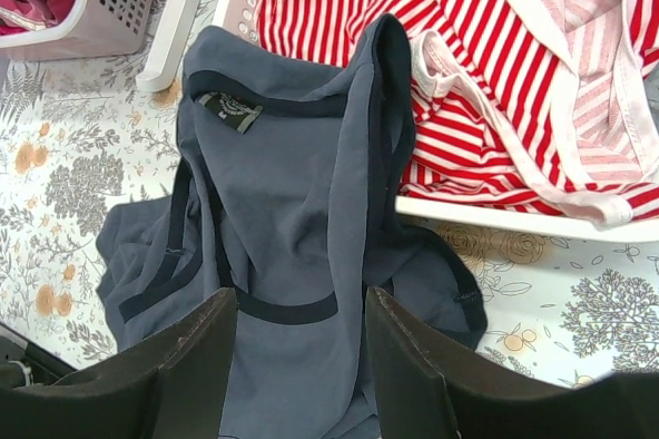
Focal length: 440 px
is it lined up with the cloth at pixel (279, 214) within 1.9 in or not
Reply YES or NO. NO
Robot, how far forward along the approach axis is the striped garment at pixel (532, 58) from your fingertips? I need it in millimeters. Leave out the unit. 163
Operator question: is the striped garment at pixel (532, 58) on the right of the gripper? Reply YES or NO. YES
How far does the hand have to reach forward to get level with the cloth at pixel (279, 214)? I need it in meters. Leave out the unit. 0.139
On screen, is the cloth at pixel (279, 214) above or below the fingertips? above
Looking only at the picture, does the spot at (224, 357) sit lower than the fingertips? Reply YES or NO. YES
